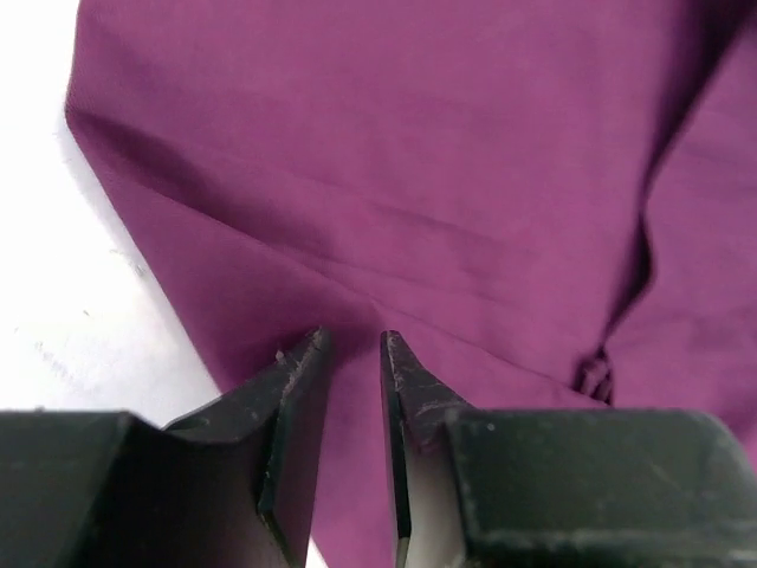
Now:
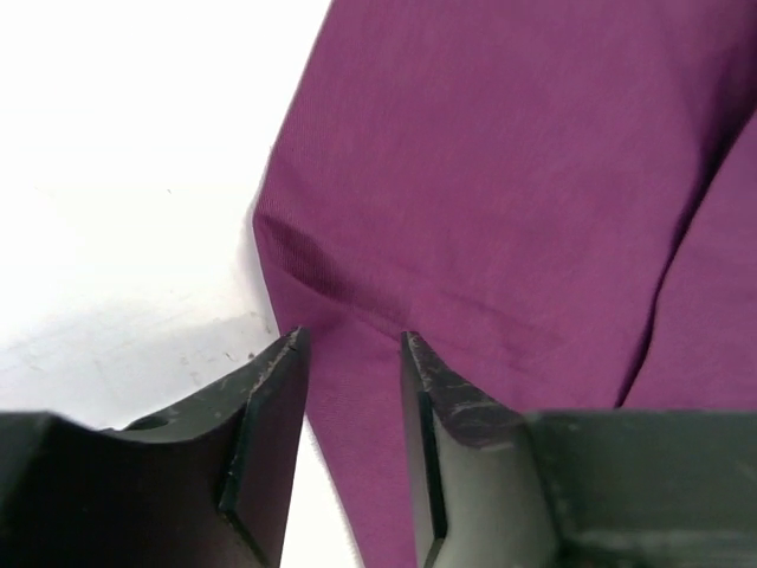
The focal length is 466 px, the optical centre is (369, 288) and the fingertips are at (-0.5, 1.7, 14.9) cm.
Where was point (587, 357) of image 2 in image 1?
[568, 273]
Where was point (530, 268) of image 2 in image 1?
[489, 163]
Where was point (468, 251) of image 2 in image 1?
[405, 145]
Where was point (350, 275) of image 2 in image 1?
[239, 195]
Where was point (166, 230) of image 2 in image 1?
out of view
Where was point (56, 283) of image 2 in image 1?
out of view
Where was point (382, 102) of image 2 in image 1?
out of view
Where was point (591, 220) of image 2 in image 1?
[562, 96]
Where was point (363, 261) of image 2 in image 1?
[254, 173]
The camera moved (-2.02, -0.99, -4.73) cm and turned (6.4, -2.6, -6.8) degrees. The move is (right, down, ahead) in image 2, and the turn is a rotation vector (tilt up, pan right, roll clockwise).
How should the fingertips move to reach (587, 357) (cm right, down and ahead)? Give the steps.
Match in image 1: (568, 273)
Lens distortion: small
Corrected for the turn = (568, 273) rotated by (-6.4, 2.6, 6.8) degrees = (592, 351)
Disparity in y = 351 - 357 = -6 px, too small to triangulate
Estimated depth ≈ 23.2 cm
Right of the camera = (x - centre x) * depth / focal length = (587 - 369) * 23.2 / 466 = 10.9 cm
Down from the camera = (y - centre y) * depth / focal length = (357 - 288) * 23.2 / 466 = 3.4 cm
Offset = (right, down, depth) - fingertips = (10.9, 3.4, 23.2) - (-0.5, 1.7, 14.9) = (11.4, 1.7, 8.3) cm
Between the fingers? no
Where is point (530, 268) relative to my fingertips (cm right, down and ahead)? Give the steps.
Match in image 1: (489, 163)
Lens distortion: small
Corrected for the turn = (489, 163) rotated by (-6.4, 2.6, 6.8) degrees = (520, 232)
Disparity in y = 232 - 268 = -36 px
Pixels from centre = 232 - 288 = -56 px
Depth = (focal length * move down - pixels from centre * move ahead) / disparity = (466 * (-0.99) - (-56) * (-4.73)) / (-36) = (-461.34 - 264.88) / (-36) = -726.22 / (-36) = 20.2 cm
Right of the camera = (x - centre x) * depth / focal length = (530 - 369) * 20.2 / 466 = 7.0 cm
Down from the camera = (y - centre y) * depth / focal length = (268 - 288) * 20.2 / 466 = -0.9 cm
Offset = (right, down, depth) - fingertips = (7.0, -0.9, 20.2) - (-0.5, 1.7, 14.9) = (7.5, -2.6, 5.3) cm
Between the fingers? no
